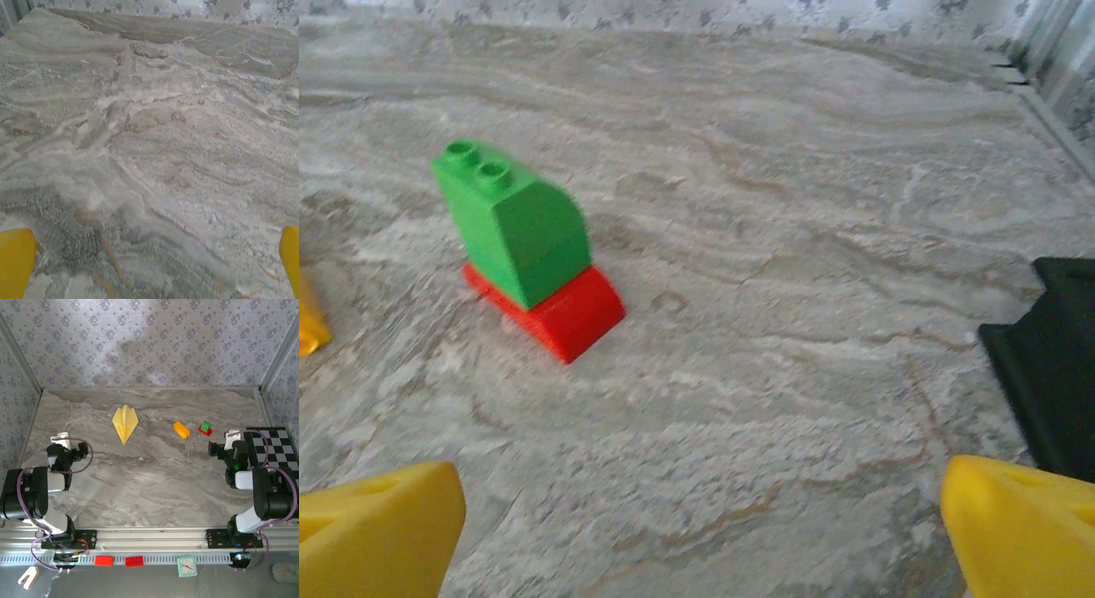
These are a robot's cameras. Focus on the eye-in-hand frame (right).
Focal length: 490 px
In three-dimensional space, how far apart are the spot at pixel (866, 162) and the red block near (580, 317)?
Estimated: 18.6 cm.
How far from the camera would you say the red block near (580, 317) is?
18.1 cm from the camera.
Hey, which is nearer the camera, the spot at pixel (936, 394) or the spot at pixel (378, 167)?
The spot at pixel (936, 394) is the nearer one.
